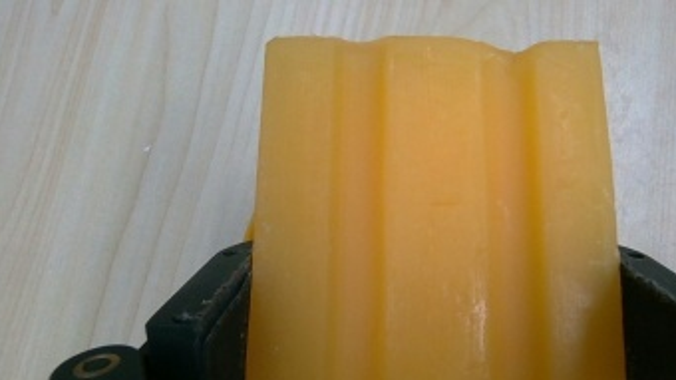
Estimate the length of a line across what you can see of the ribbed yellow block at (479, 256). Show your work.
Physical size ≈ 6.6 cm
Opposite edges: (253, 256), (617, 256)
Size in the image = 617 - 253 = 364 px
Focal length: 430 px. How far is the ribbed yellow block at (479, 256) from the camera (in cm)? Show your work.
Depth = focal length · physical size / size in the image = 430 · 6.6 / 364 = 7.8 cm
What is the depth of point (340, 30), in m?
0.184
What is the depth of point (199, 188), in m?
0.173
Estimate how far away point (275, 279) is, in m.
0.077
